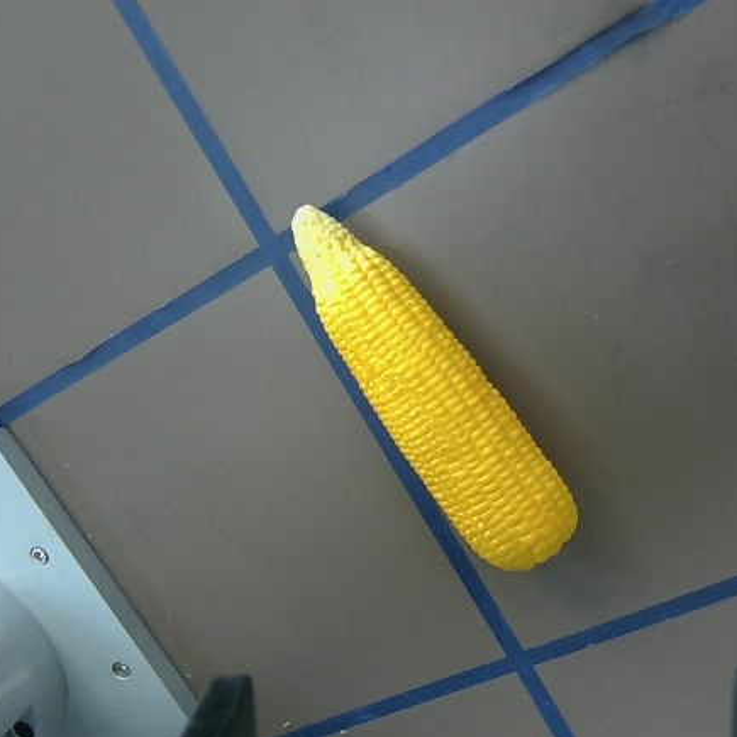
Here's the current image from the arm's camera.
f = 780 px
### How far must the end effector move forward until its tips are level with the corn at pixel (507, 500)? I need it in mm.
The corn at pixel (507, 500): 169 mm.

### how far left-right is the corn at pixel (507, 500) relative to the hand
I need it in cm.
2.1 cm right or so.

